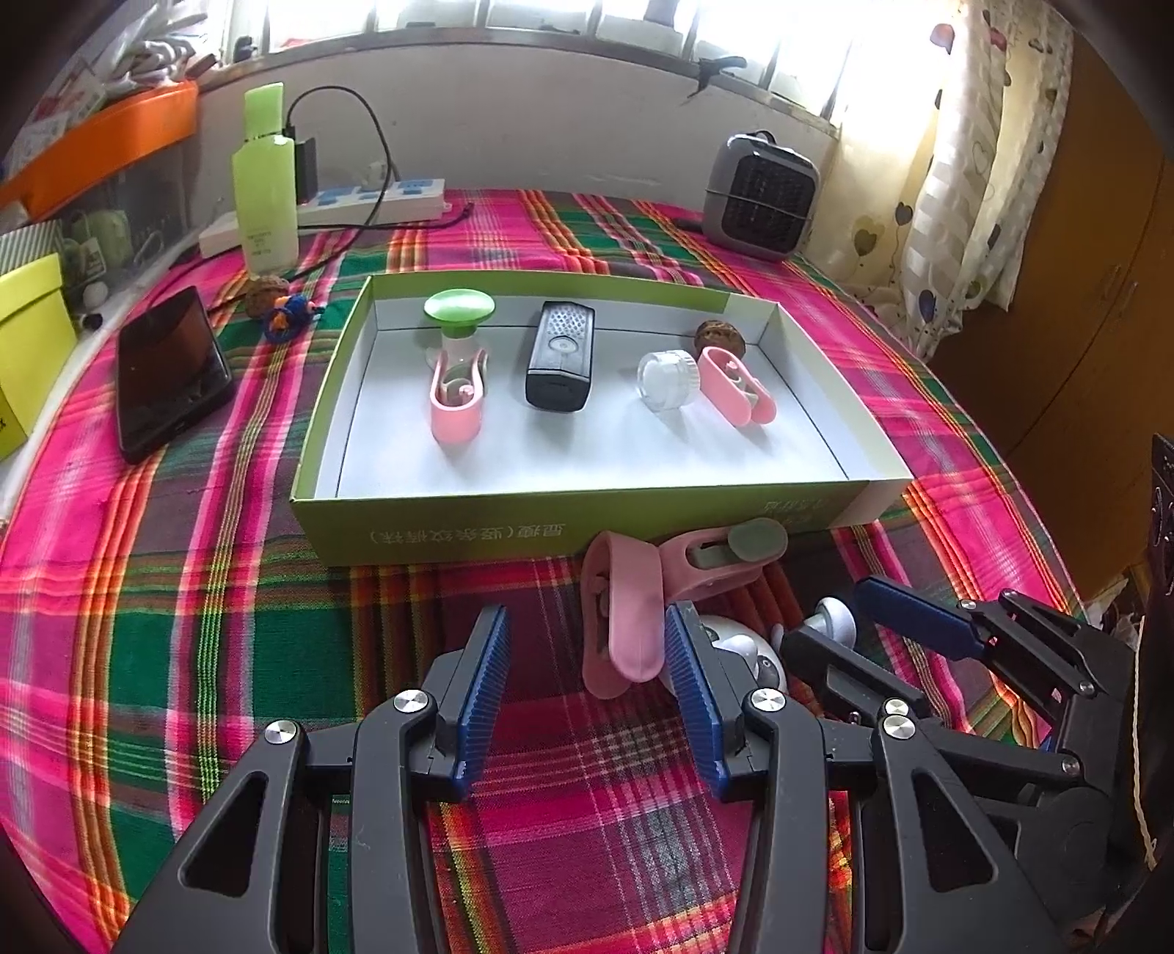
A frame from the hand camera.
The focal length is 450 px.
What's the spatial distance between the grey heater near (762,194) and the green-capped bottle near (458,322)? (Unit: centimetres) The Euclidean distance from the grey heater near (762,194) to the green-capped bottle near (458,322) measures 37.8 cm.
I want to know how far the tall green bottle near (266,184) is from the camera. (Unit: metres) Seen from the camera, the tall green bottle near (266,184) lies at a depth of 0.196 m.
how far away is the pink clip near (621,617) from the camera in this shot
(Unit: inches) Measured from the camera, the pink clip near (621,617) is 4.9 in away.
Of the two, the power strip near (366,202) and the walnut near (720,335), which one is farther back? From the camera's viewpoint, the farther of the power strip near (366,202) and the walnut near (720,335) is the power strip.
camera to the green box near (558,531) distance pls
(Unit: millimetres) Looking through the camera, the green box near (558,531) is about 140 mm away.
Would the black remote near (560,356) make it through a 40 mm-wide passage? Yes
